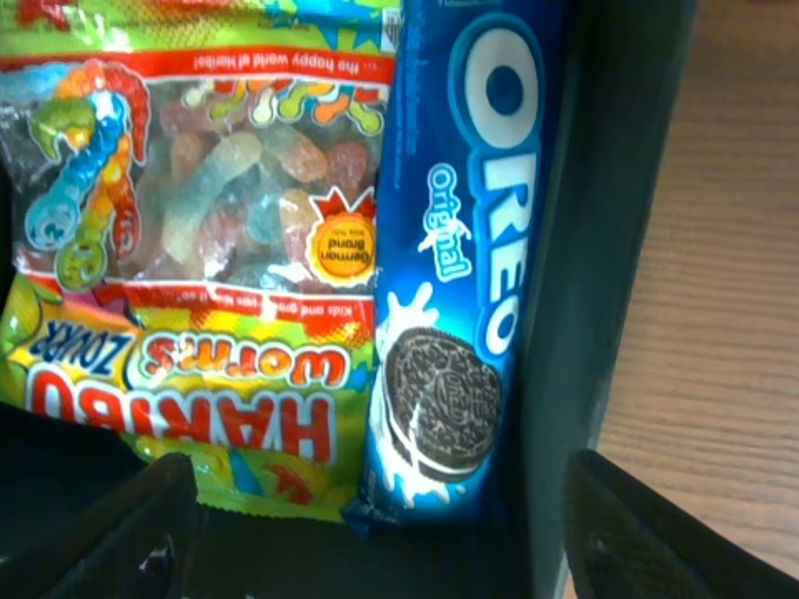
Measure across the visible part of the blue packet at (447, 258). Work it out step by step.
Physical size: about 4.4 cm
Edges: (376, 248), (526, 270)
Size in pixels = sqrt((526 - 376)^2 + (270 - 248)^2) = 152 px
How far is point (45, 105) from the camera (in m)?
0.171
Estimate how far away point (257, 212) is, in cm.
17.0
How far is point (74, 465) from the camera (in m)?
0.186
